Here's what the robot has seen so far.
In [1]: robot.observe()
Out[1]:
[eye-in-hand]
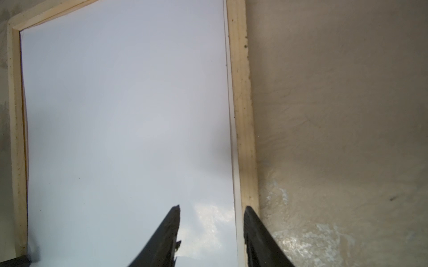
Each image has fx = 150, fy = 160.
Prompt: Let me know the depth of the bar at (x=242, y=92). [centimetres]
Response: 12.4 centimeters

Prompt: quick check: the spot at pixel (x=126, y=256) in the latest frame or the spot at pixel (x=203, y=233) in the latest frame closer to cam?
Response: the spot at pixel (x=203, y=233) in the latest frame

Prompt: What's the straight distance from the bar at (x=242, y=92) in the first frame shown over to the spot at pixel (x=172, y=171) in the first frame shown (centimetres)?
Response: 10.3 centimeters

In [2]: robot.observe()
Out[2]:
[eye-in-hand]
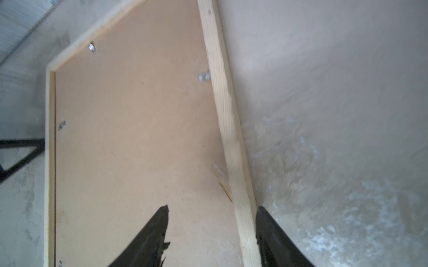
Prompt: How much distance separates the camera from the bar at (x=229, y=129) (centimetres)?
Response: 14.6 centimeters

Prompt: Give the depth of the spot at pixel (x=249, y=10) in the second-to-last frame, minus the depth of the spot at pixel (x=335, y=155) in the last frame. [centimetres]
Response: 2.6 centimeters

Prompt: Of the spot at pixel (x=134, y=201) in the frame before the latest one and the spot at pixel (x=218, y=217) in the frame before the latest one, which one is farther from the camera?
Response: the spot at pixel (x=134, y=201) in the frame before the latest one

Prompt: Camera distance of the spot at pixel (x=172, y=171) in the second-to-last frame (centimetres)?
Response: 16.1 centimeters

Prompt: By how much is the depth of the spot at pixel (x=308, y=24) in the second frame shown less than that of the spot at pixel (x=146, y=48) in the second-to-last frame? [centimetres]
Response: 4.1 centimeters

